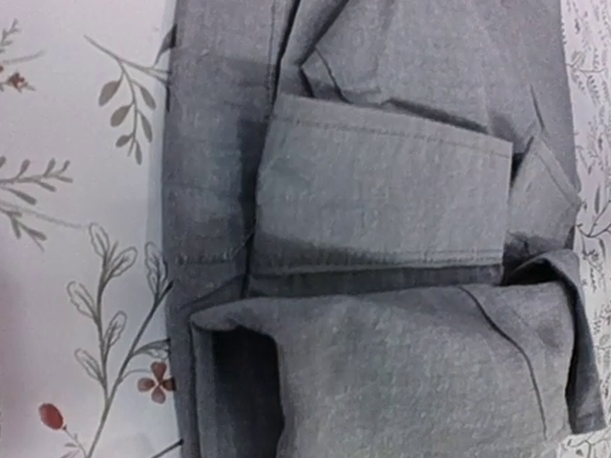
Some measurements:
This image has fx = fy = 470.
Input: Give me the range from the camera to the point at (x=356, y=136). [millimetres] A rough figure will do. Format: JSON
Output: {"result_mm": 139}
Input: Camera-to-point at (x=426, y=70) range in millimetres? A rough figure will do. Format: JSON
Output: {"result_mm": 165}
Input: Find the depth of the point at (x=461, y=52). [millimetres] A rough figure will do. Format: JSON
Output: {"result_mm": 176}
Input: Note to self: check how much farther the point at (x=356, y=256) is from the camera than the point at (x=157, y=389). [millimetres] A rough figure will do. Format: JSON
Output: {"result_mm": 22}
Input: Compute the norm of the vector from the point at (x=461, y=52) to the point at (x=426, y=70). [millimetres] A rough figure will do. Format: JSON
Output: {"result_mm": 25}
